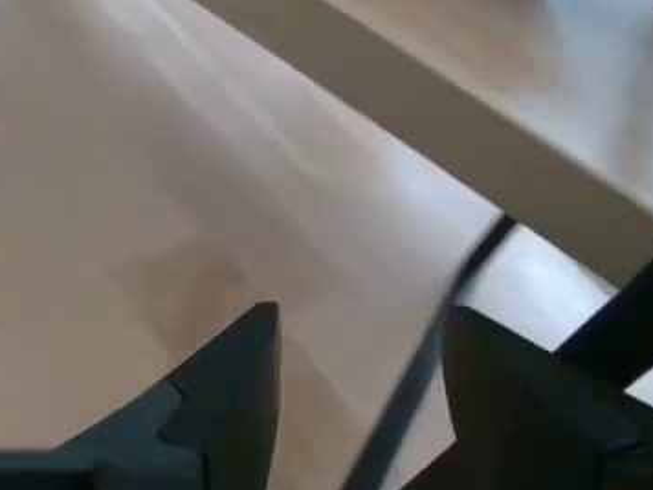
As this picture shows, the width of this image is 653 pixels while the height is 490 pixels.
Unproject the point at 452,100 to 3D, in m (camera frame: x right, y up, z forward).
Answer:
(0.021, 0.025, 0.102)

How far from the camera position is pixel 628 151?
0.364 feet

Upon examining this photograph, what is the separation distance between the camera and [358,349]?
242 millimetres

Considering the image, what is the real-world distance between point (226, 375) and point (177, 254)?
0.557ft

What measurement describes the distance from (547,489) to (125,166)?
230mm

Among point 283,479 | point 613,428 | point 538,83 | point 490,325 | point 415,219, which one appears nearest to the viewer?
point 613,428

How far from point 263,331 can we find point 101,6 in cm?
32.4

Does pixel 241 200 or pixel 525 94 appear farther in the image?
pixel 241 200

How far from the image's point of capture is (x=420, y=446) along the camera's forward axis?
0.221 m

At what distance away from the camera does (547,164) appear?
10.0 centimetres

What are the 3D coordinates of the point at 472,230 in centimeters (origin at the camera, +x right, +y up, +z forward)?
(8.3, 0.8, 34.3)

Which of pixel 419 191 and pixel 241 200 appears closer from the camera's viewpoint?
pixel 241 200

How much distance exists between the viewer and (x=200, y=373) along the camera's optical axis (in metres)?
0.075

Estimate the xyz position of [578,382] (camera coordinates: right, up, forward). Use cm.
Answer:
(3.1, -1.7, 7.4)

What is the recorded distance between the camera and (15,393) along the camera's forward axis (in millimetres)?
171

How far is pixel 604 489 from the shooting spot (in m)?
0.062

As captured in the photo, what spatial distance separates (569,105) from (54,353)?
16.2cm

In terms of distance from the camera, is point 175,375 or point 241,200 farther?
point 241,200

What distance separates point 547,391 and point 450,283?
22.8cm

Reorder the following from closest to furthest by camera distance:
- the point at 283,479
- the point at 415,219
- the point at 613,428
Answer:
the point at 613,428
the point at 283,479
the point at 415,219

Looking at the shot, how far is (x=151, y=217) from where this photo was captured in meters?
0.246

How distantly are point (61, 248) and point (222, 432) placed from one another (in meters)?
0.176

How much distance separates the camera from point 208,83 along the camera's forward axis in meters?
0.335
